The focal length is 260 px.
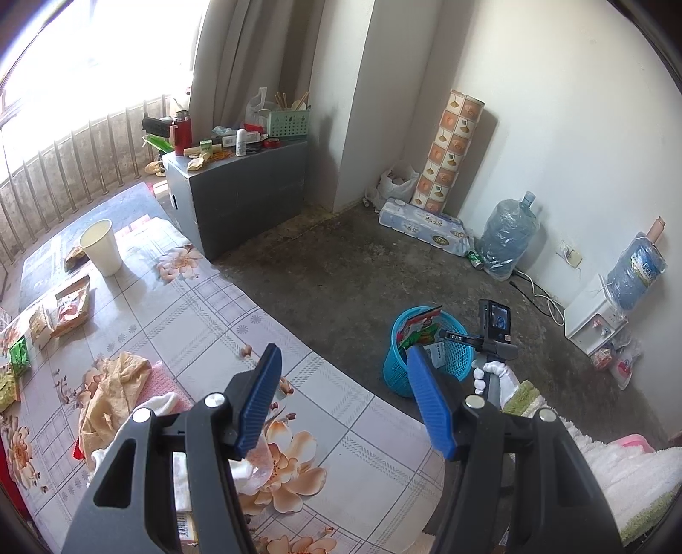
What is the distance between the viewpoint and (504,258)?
1.178m

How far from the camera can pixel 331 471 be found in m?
0.229

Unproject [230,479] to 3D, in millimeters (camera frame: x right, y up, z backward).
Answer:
(-29, -51, -51)

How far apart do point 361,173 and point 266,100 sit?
0.634 metres

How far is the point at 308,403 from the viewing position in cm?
27.6

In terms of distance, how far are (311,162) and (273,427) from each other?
127.1cm

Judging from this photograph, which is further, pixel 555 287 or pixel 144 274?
pixel 555 287

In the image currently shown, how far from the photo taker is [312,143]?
1167mm

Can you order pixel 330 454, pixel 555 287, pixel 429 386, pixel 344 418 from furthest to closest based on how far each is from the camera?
pixel 555 287 > pixel 344 418 > pixel 330 454 > pixel 429 386

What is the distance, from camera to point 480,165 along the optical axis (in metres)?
1.215

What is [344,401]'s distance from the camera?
0.285m

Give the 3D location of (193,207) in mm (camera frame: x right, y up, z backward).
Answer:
(-526, 283, -794)

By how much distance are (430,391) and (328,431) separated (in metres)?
0.213

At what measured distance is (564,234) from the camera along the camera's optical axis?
1052 mm

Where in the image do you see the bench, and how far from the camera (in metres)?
[205,307], 0.335 metres

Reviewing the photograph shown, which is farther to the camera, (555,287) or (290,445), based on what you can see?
(555,287)

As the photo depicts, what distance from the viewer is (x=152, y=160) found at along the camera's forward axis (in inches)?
57.56

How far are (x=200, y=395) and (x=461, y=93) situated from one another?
4.615 ft
